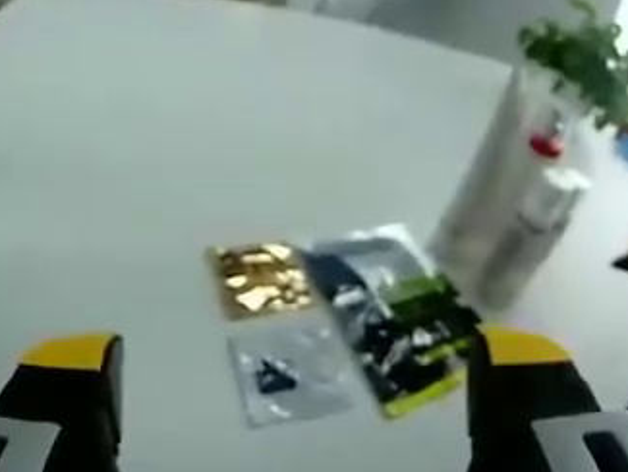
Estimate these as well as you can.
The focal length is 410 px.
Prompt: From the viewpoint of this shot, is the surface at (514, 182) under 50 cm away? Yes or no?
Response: yes

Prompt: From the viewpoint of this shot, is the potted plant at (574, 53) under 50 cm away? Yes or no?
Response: no

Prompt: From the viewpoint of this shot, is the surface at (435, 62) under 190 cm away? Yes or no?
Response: yes

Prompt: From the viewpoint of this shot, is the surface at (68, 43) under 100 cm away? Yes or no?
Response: yes

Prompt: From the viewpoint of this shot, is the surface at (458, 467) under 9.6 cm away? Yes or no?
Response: no

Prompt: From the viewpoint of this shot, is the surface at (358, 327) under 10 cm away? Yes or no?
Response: no

